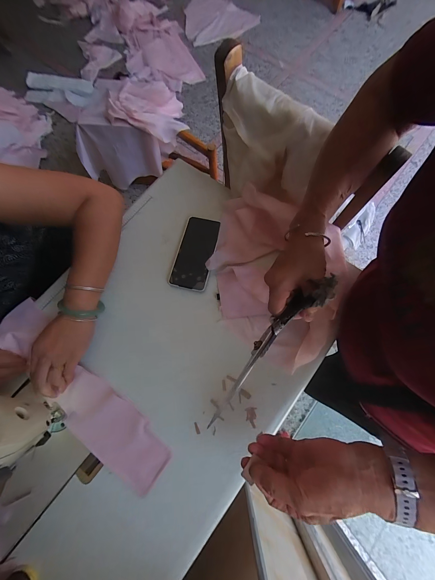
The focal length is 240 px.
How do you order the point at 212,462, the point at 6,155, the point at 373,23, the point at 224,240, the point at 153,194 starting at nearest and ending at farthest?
the point at 212,462 < the point at 224,240 < the point at 153,194 < the point at 6,155 < the point at 373,23

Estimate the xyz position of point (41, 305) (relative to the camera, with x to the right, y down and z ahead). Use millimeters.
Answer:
(-347, 31, 472)

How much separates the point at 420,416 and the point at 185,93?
1962 millimetres

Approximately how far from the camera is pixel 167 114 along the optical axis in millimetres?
1053

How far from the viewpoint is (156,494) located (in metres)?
0.37

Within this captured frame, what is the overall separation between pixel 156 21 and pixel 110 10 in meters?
0.50

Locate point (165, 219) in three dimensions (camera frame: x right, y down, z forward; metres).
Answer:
(-0.113, -0.153, 0.520)

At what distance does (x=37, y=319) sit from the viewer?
458mm

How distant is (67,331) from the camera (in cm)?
40.2

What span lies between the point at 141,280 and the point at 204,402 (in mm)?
256

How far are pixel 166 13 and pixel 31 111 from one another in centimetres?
113.6

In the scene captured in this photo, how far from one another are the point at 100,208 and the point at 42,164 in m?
1.41

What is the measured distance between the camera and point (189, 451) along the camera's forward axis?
1.289 feet

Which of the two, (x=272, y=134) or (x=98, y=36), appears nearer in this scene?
(x=272, y=134)

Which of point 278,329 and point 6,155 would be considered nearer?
point 278,329

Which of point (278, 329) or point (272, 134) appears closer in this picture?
point (278, 329)

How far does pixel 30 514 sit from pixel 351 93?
2249 mm

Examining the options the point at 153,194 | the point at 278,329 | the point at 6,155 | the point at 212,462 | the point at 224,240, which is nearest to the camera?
the point at 278,329

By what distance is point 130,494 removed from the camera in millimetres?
376

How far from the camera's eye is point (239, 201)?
48.8 centimetres

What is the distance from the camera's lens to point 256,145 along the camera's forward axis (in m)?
0.42

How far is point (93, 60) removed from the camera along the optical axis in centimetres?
167.3

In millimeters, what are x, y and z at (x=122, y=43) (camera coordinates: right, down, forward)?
(-656, -1711, 1664)
